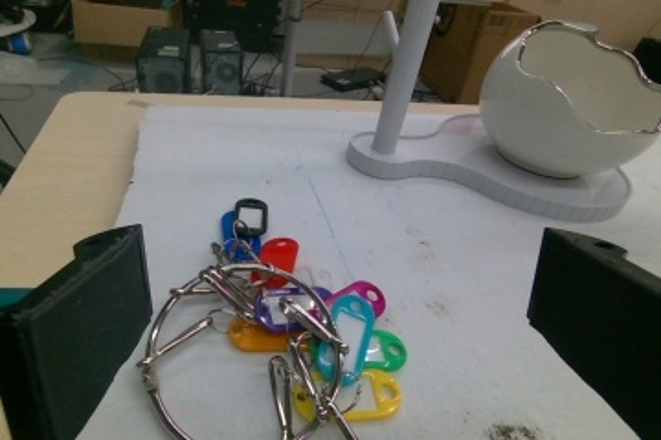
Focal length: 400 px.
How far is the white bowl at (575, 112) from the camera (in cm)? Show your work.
Real span ≈ 12.5 cm
Opposite edges: (505, 50), (628, 161)
Apparent span = sqrt((628 - 505)^2 + (161 - 50)^2) = 166 px
Distance from the camera = focal length * real span / apparent span = 400 * 12.5 / 166 = 30.1 cm
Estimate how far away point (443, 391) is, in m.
0.185
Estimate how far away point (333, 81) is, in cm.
229.5
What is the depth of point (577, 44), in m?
0.338
